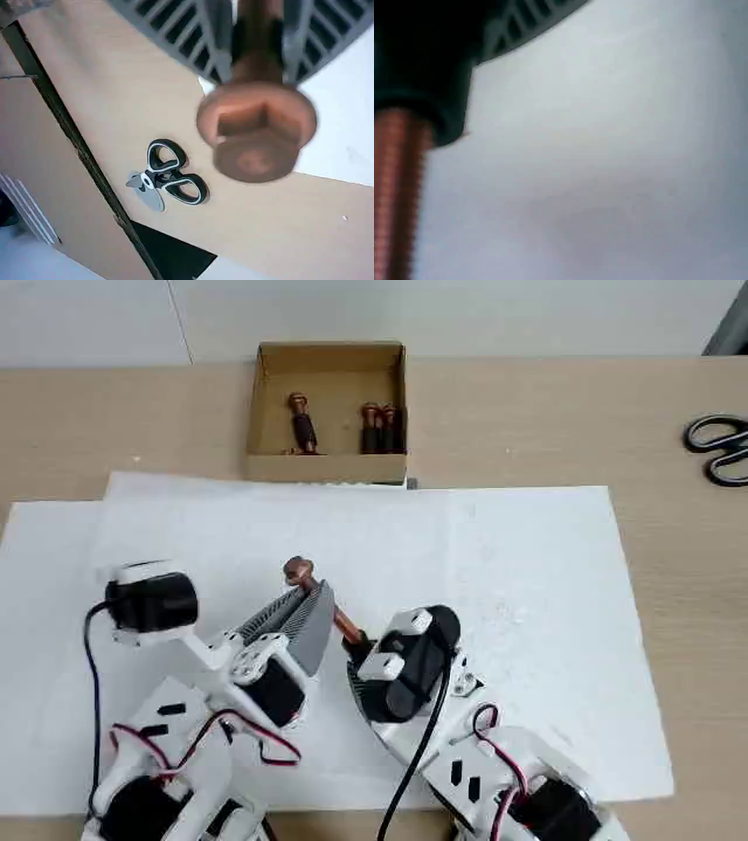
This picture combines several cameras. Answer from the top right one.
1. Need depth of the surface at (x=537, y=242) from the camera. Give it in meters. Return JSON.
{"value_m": 0.224}
